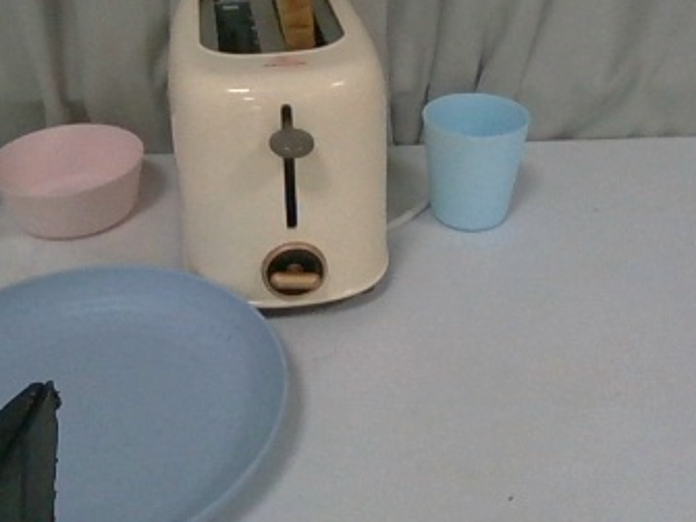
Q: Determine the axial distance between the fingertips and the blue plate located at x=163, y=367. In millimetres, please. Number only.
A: 301
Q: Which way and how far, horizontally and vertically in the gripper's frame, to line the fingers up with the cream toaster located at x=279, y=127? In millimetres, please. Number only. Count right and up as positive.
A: -18, -128
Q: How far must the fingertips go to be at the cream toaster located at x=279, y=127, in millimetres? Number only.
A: 371
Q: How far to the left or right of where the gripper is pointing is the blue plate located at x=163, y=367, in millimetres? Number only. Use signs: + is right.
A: -88
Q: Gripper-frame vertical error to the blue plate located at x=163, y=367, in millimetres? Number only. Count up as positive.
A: -262
